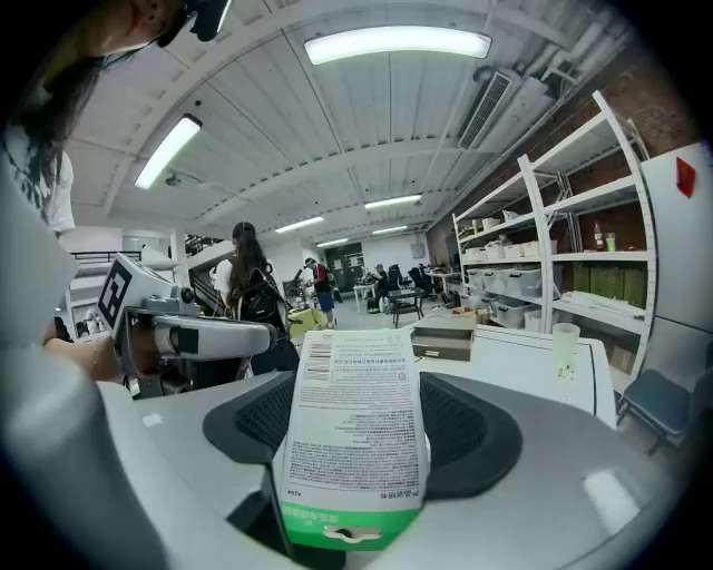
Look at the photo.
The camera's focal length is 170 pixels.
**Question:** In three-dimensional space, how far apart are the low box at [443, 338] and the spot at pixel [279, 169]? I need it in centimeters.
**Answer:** A straight line from the low box at [443, 338] to the spot at pixel [279, 169] would be 293 centimeters long.

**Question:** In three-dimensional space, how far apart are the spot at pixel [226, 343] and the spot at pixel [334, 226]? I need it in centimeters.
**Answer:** A straight line from the spot at pixel [226, 343] to the spot at pixel [334, 226] would be 528 centimeters long.

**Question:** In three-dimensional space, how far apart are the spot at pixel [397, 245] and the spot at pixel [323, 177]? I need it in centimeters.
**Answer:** A straight line from the spot at pixel [397, 245] to the spot at pixel [323, 177] would be 336 centimeters long.

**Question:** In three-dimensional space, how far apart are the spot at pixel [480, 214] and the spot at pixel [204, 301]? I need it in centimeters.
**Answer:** A straight line from the spot at pixel [480, 214] to the spot at pixel [204, 301] would be 853 centimeters long.

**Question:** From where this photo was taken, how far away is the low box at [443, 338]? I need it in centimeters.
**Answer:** The low box at [443, 338] sits 59 centimeters from the camera.

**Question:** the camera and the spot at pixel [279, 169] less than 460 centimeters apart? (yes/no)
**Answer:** Yes.

